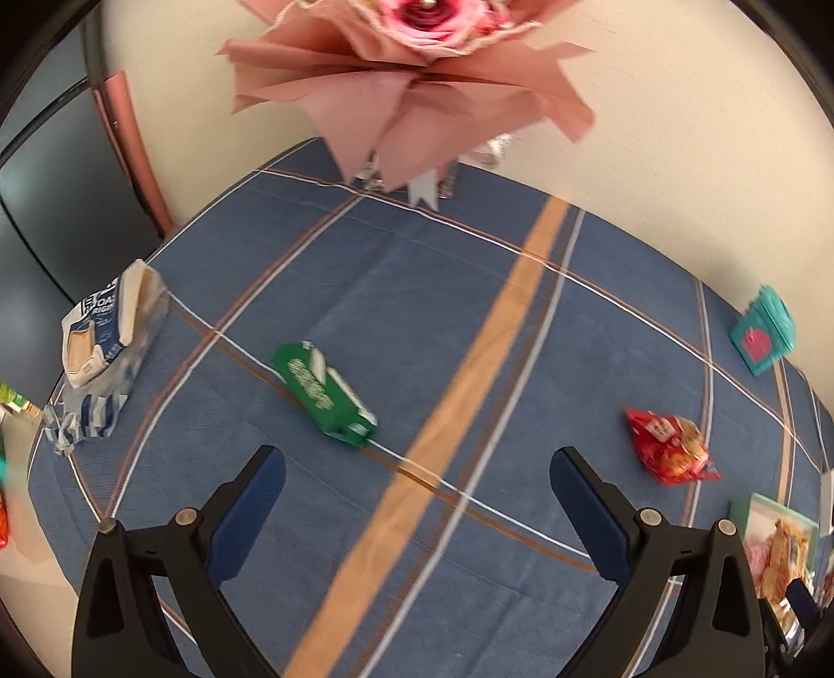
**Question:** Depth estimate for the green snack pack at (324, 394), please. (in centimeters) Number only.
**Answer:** 17.5

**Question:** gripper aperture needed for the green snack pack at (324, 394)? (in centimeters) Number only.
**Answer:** 2.8

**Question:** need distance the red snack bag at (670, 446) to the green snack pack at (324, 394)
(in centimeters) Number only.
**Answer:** 23.0

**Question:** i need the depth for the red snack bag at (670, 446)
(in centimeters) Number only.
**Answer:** 16.2

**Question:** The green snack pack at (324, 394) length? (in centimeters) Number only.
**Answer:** 8.3

